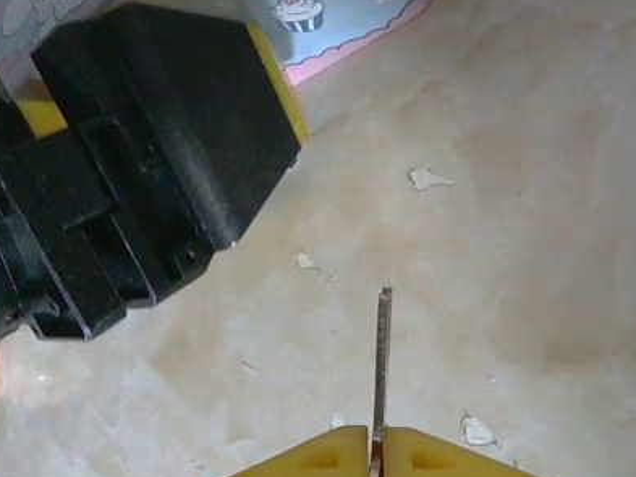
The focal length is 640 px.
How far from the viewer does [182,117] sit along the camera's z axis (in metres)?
0.146

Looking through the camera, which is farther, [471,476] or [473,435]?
[473,435]

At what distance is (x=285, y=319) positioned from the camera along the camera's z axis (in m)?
0.216

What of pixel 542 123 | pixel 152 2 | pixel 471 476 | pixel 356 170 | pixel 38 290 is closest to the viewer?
pixel 471 476

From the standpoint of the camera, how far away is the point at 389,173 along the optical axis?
0.196 m

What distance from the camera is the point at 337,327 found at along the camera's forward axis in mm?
200

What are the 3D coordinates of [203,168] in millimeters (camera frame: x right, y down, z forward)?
(-26, -16, 149)

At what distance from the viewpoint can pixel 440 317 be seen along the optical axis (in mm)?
174

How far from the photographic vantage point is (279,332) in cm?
21.8

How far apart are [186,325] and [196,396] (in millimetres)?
28

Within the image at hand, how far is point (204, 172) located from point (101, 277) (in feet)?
0.107

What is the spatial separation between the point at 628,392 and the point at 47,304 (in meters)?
0.128

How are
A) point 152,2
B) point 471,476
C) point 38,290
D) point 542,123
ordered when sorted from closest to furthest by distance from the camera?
1. point 471,476
2. point 38,290
3. point 542,123
4. point 152,2

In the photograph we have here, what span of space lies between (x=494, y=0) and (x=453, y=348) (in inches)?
3.95

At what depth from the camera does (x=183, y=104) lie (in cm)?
14.7

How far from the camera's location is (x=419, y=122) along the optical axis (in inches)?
7.53

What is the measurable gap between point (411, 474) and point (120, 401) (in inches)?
8.95

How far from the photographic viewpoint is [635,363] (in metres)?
0.136

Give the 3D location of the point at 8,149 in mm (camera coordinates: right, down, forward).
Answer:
(-60, -17, 128)

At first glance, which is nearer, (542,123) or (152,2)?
(542,123)

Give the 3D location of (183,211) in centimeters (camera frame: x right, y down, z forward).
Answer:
(-3.1, -0.6, 15.1)

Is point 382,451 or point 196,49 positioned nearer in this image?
point 382,451

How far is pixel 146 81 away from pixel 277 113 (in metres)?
0.037
